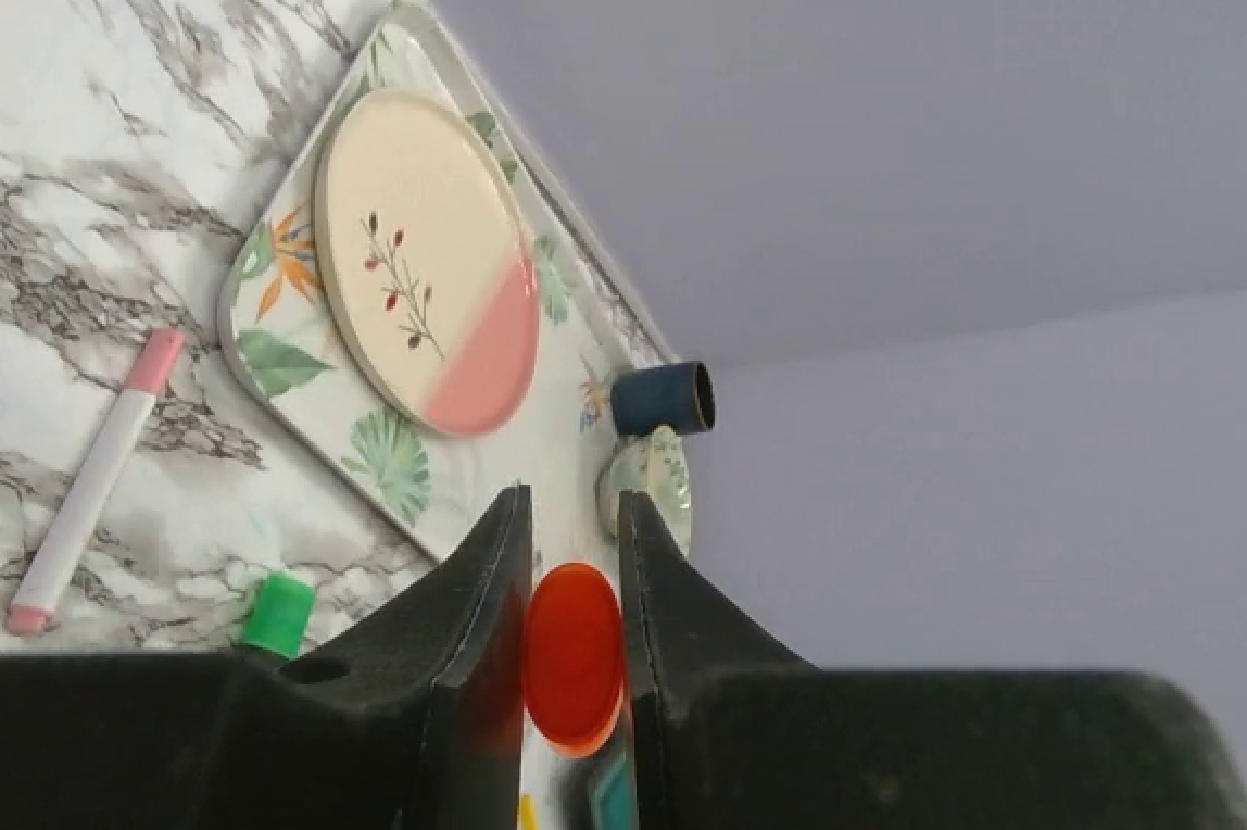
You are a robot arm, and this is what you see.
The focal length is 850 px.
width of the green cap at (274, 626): 2.2 cm
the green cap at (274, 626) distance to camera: 35.5 cm
